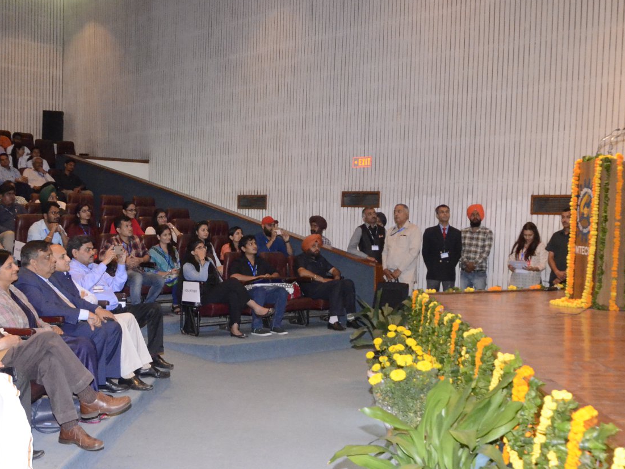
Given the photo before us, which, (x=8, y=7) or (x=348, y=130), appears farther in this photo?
(x=8, y=7)

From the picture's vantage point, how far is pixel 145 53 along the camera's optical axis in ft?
45.6

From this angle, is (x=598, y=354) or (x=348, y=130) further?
(x=348, y=130)

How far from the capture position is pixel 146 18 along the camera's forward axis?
13886 millimetres

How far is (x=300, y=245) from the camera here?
9986 mm

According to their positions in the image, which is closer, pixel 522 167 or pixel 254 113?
pixel 522 167

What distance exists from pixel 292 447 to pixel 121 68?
11460 mm

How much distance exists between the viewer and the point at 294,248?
1003cm

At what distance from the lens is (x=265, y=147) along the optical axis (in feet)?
39.0

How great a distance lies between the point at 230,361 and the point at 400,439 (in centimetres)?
437

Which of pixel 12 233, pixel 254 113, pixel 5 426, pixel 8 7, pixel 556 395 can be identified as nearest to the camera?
pixel 556 395

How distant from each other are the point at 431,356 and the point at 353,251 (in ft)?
16.0

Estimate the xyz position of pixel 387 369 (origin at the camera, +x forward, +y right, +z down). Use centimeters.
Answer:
(440, 43, 77)

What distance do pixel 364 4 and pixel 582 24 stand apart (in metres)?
3.24

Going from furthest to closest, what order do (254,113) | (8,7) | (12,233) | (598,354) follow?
(8,7), (254,113), (12,233), (598,354)

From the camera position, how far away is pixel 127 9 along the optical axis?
14256mm

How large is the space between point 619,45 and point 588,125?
86cm

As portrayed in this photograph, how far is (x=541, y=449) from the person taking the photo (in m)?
2.40

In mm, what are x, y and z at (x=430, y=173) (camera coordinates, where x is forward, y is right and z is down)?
(9727, 1493, -769)

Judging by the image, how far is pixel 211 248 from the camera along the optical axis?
7.86m

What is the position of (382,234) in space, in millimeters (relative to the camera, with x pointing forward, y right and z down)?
(9484, 869, 5)

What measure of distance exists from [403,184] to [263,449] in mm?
6173

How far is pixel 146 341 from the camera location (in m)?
6.83
